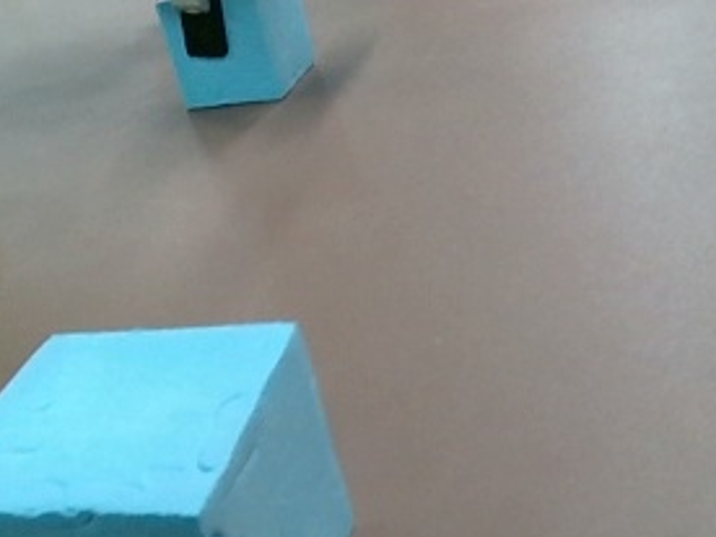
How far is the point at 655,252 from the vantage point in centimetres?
32.6

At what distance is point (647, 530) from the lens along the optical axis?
0.718ft

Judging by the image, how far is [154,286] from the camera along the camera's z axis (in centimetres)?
37.9

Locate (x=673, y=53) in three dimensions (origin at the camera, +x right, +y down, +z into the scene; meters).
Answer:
(0.155, -0.105, 0.493)

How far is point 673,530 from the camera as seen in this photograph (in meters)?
0.217

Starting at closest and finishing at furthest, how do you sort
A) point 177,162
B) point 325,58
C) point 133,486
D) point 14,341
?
point 133,486 < point 14,341 < point 177,162 < point 325,58

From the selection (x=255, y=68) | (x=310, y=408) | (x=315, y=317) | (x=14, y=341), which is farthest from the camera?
(x=255, y=68)

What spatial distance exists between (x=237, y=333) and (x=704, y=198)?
0.209 m

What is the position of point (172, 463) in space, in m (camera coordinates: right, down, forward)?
(-0.032, 0.034, 0.176)

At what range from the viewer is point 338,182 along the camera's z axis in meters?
0.433

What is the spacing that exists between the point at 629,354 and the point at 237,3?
0.326m

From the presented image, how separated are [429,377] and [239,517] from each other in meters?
0.121

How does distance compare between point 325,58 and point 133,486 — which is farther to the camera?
point 325,58

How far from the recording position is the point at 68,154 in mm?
538

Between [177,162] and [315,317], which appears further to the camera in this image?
[177,162]

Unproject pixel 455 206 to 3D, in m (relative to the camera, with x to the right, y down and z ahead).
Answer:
(0.038, -0.024, 0.388)

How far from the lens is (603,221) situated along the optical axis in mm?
353

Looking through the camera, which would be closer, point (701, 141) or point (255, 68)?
point (701, 141)

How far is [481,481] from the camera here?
9.67 inches

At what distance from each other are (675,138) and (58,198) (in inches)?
11.11

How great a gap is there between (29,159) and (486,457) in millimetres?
374

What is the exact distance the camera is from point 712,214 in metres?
0.341

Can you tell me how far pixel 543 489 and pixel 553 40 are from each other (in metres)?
0.361
